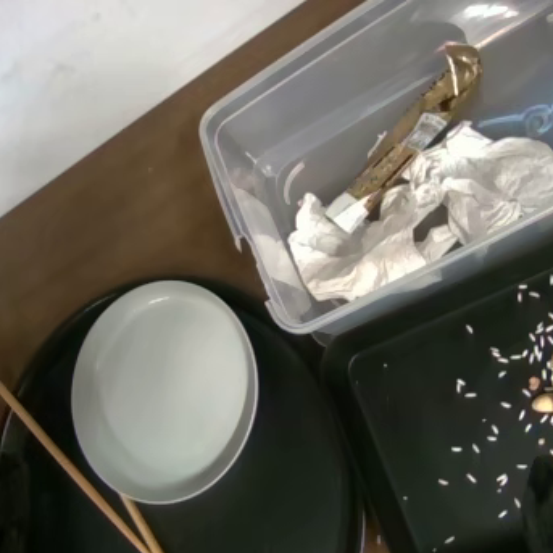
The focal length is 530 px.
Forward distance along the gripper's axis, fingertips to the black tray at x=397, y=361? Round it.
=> 0.26 m.
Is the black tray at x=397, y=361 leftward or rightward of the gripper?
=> Right.
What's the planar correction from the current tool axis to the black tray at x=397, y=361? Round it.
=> 0.09 m to the right and 0.14 m down.
